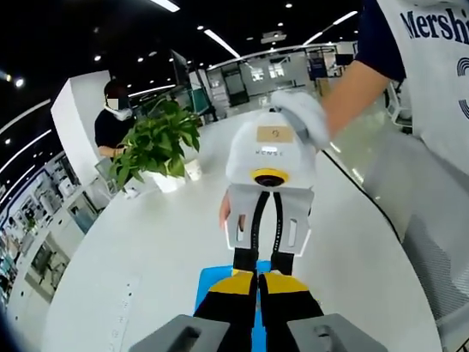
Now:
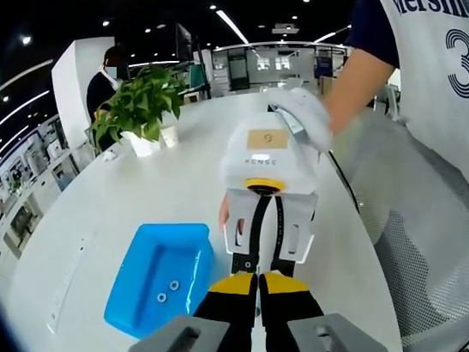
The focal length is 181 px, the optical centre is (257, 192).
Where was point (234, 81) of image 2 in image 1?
[233, 96]
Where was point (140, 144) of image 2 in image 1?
[164, 181]
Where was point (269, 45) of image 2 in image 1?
[260, 56]
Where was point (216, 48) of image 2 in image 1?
[209, 67]
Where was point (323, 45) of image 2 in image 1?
[312, 46]
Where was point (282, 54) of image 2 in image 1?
[274, 62]
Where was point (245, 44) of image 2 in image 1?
[237, 58]
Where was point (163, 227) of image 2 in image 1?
[226, 269]
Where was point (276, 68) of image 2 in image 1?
[271, 76]
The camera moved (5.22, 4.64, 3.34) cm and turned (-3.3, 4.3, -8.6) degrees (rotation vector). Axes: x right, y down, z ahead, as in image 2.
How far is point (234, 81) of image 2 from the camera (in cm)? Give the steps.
Same point in image 1: (233, 96)
Lens distortion: too large to triangulate
Depth by eye ≈ 531.8 cm
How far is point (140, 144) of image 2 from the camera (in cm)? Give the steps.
Same point in image 1: (164, 181)
Lens distortion: too large to triangulate
Depth by eye ≈ 57.0 cm
